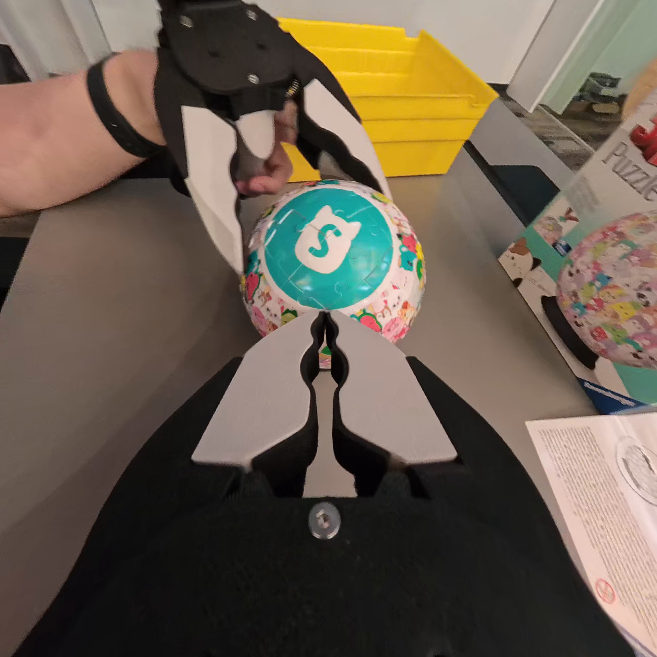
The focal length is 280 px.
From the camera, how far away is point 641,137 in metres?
0.20

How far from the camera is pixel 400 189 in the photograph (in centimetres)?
38.6

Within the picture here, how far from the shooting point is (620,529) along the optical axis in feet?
0.67

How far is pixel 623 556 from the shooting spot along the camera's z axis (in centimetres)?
19.7

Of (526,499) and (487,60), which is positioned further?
(487,60)

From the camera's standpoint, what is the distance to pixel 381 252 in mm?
144

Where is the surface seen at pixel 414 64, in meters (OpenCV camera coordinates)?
(0.138, -0.424, 0.442)

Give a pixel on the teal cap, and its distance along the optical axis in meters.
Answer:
(328, 252), 0.139 meters

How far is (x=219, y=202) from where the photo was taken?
15.3 cm

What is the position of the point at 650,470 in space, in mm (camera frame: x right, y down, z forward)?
(267, 118, 229)

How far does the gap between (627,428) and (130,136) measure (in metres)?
0.52

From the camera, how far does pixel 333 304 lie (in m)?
0.14

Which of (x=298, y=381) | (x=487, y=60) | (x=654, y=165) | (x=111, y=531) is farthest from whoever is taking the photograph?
(x=487, y=60)

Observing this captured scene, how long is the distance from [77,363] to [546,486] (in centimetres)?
38.0

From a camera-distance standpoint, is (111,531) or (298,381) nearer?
(111,531)

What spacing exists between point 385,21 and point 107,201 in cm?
291.8

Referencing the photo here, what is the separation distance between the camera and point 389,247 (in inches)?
5.80

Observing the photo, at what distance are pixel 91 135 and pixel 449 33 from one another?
3218mm
